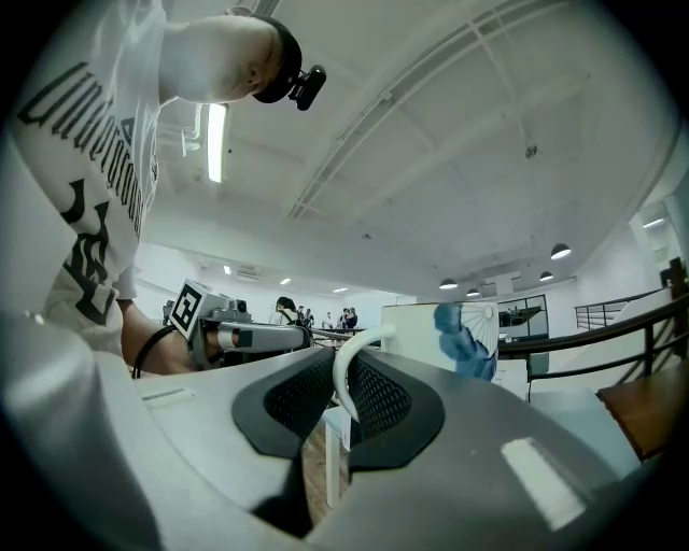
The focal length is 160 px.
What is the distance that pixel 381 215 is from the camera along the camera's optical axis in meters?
3.67

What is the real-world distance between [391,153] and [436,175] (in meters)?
0.99

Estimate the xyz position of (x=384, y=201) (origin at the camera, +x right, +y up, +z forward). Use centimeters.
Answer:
(81.0, 139.6, 324.8)

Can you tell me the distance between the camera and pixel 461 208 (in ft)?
10.36

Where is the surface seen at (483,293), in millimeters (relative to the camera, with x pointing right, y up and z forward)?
(5779, -1077, 5603)

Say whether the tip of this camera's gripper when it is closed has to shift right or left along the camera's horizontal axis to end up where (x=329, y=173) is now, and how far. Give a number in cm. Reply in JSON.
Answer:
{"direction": "left", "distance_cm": 26.4}

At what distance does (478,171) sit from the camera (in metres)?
2.20

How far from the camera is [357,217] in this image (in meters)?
3.74

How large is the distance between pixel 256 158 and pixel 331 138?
1281 millimetres

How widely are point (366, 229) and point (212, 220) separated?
3.59m

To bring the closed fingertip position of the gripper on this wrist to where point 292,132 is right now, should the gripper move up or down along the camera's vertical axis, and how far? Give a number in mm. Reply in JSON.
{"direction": "up", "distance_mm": 1922}

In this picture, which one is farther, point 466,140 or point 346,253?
point 346,253

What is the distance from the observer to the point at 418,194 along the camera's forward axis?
2981 mm

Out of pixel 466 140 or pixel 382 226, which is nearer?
pixel 466 140

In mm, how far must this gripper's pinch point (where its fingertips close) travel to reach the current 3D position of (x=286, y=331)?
112

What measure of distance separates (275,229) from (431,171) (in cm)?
329.8

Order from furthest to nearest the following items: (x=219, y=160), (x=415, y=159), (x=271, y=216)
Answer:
(x=271, y=216) → (x=415, y=159) → (x=219, y=160)

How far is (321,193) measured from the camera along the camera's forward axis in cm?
304.5

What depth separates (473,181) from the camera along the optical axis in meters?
2.43

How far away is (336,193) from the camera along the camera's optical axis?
3050 mm

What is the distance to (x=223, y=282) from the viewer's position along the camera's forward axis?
18.770 ft

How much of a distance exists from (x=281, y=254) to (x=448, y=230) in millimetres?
4288

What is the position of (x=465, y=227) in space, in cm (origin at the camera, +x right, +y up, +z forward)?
(319.3, 107.8, 372.7)

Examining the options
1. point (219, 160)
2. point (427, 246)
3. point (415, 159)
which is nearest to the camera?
point (219, 160)

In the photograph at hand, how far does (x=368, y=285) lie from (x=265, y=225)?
3.13m

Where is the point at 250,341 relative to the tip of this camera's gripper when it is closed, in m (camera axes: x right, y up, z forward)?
(-0.108, -0.036, 0.061)
